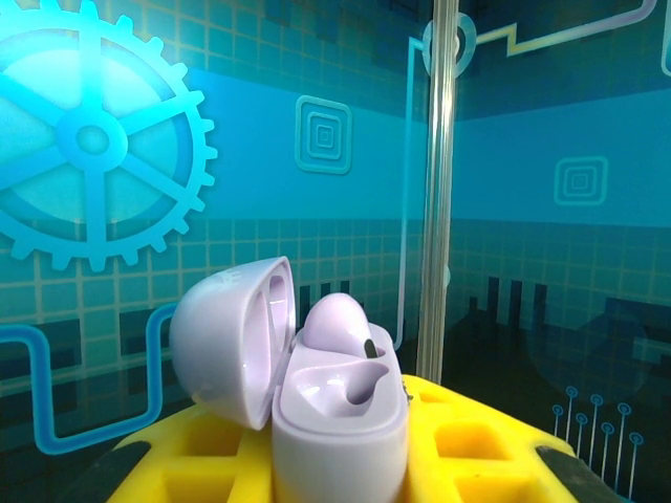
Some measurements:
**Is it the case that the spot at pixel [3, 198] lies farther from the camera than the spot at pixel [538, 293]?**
No

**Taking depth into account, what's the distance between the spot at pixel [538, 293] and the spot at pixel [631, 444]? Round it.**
About 25 cm

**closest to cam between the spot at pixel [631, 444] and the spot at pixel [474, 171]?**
The spot at pixel [631, 444]

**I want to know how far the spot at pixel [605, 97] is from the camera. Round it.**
About 61 cm

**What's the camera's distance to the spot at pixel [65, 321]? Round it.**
About 44 cm

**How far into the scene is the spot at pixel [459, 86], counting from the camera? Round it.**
About 79 cm

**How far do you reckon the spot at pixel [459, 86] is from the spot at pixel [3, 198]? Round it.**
About 74 cm

